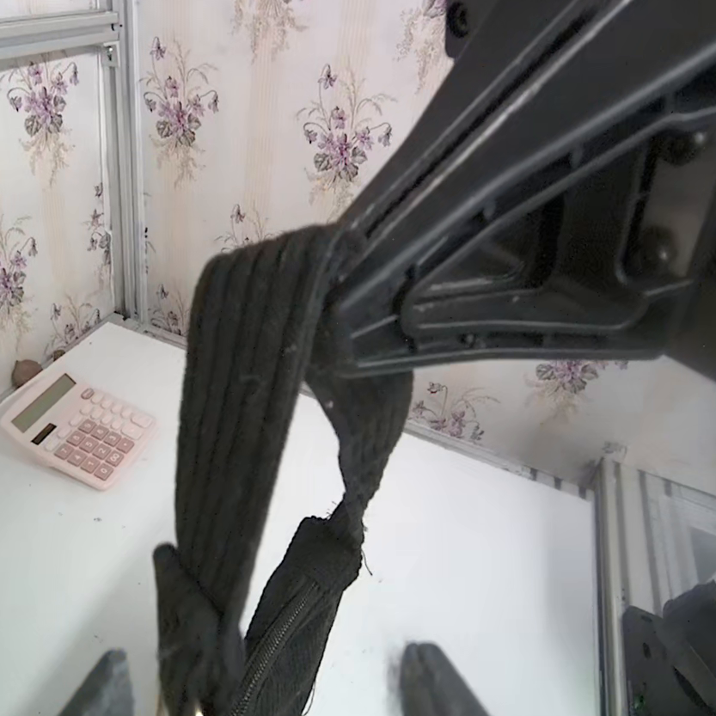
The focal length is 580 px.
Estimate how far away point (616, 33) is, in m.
0.094
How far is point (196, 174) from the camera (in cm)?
83.5
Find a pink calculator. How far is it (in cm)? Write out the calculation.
Location: (70, 420)
Opposite edges: (17, 397), (134, 459)
Apparent size = √((134 - 17)² + (459 - 397)²) = 132 px
Physical size ≈ 15.3 cm
Depth = focal length · physical size / apparent size = 580 · 15.3 / 132 = 67.2 cm
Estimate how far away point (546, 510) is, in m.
0.681
